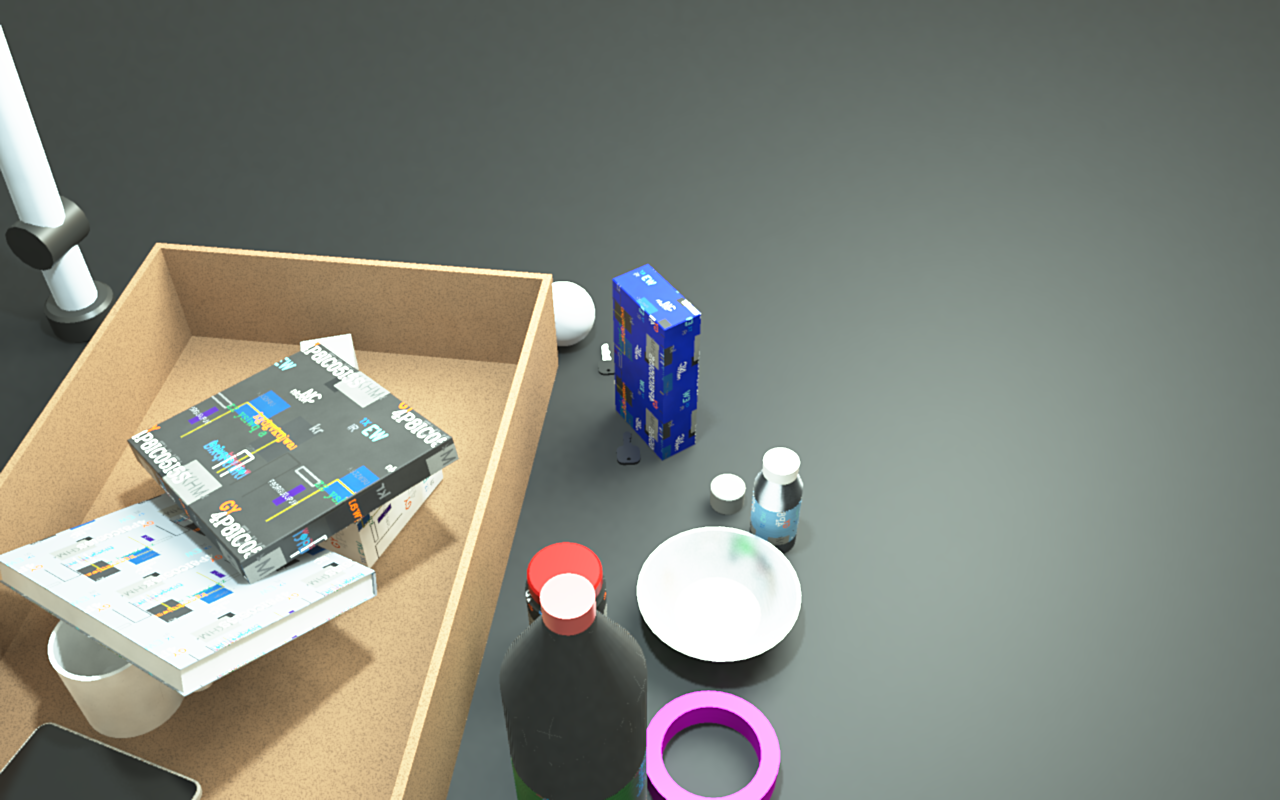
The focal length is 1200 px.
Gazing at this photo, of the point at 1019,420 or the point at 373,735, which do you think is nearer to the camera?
the point at 373,735

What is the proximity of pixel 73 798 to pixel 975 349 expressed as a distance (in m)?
0.924

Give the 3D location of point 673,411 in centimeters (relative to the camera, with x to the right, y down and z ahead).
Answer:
(3.1, 1.1, 110.6)

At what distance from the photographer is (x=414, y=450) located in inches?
38.16

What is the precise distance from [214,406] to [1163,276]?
39.93 inches

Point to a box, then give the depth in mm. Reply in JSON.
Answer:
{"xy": [290, 458], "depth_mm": 986}

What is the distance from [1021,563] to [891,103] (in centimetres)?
76.6

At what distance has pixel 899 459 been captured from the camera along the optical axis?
1.146 meters

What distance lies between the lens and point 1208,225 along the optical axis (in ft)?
4.618

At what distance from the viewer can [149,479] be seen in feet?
3.695

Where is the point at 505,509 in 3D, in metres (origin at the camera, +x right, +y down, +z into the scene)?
(-0.116, 0.094, 1.031)

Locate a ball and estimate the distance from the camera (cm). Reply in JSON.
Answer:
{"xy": [572, 313], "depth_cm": 121.6}

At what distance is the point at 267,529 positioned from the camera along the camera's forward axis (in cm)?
91.5

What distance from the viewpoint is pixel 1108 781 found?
91.2cm

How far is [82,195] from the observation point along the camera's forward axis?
145.5 centimetres

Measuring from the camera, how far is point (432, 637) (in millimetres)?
1001

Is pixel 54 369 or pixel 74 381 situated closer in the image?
pixel 74 381

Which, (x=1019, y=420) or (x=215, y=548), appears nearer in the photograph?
(x=215, y=548)

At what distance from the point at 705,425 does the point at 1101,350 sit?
433mm
